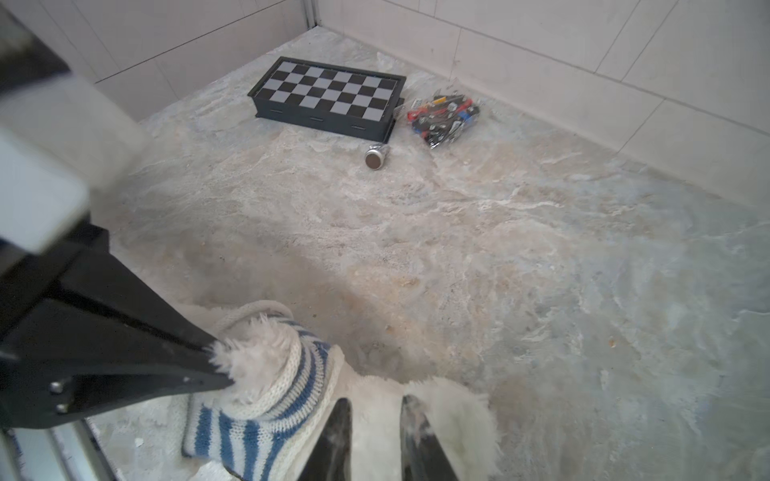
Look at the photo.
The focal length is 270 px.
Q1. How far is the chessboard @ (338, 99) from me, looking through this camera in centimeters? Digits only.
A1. 45.1

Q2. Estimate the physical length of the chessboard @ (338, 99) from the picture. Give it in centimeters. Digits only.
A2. 24.9

